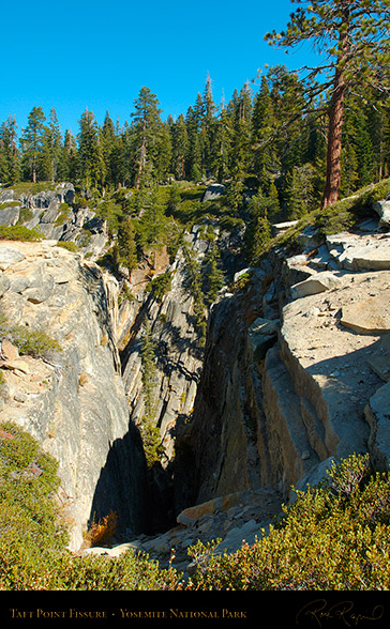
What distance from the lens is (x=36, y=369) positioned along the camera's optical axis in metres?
16.5

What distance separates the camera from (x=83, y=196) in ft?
259

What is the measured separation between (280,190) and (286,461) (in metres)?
57.0

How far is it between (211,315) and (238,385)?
10.9 metres

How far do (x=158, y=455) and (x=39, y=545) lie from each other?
95.8ft

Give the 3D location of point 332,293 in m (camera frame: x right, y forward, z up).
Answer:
(4.39, 10.88, 0.67)

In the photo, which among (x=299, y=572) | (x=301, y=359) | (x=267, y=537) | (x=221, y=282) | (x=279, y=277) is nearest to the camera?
(x=299, y=572)

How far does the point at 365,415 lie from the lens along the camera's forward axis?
6202 mm

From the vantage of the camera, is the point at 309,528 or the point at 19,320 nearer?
the point at 309,528

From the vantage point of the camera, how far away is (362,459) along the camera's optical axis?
5168mm

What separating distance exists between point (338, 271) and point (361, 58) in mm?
8987

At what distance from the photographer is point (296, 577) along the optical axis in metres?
3.61

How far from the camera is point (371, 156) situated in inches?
2008

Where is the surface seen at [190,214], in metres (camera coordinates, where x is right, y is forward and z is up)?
(-1.00, 70.49, 20.72)

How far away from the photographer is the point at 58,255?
2466 centimetres

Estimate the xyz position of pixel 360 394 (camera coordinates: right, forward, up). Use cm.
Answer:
(335, 692, -161)

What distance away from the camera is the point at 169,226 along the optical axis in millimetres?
65317

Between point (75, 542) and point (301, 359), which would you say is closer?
point (301, 359)

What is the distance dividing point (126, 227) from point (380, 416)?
5888cm

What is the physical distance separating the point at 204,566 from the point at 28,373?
1344 centimetres

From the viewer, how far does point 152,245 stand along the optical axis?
204 feet

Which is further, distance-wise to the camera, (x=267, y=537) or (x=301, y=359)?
(x=301, y=359)

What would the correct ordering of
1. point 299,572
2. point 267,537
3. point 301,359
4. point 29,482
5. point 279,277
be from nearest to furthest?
1. point 299,572
2. point 267,537
3. point 301,359
4. point 29,482
5. point 279,277
